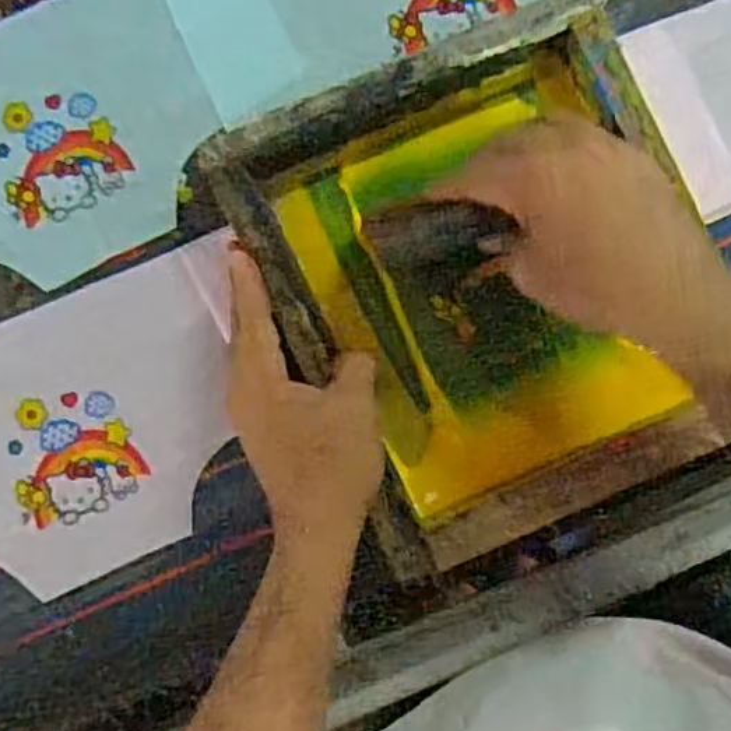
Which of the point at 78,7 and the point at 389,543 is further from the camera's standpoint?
the point at 78,7

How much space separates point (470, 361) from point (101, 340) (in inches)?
8.86

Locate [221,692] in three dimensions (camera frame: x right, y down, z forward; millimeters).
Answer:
(-69, 159, 412)

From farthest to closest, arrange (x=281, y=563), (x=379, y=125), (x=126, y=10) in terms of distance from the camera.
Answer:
(x=126, y=10) → (x=379, y=125) → (x=281, y=563)

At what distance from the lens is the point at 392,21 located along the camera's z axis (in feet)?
1.76

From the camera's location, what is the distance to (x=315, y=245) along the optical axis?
0.52m

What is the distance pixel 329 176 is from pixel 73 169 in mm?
162

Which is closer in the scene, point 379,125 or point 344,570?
point 344,570

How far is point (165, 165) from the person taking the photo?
546 mm

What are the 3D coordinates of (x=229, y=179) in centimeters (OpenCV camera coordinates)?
(-7.6, -10.5, 49.4)

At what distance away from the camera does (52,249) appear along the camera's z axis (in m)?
0.55

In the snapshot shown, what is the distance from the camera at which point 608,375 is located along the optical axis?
50.4 centimetres

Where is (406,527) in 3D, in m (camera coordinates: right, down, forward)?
(0.023, 0.091, 0.473)

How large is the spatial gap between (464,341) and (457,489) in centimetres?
9.1

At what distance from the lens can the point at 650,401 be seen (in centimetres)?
49.6

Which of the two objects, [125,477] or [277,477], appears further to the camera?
[125,477]

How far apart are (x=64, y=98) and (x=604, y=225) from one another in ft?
1.17

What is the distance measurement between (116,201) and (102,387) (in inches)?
4.56

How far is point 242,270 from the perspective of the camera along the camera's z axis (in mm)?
480

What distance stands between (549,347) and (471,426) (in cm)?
6.9

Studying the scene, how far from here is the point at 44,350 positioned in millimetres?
541

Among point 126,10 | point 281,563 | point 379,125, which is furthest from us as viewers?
point 126,10

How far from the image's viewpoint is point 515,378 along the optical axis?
1.692 ft
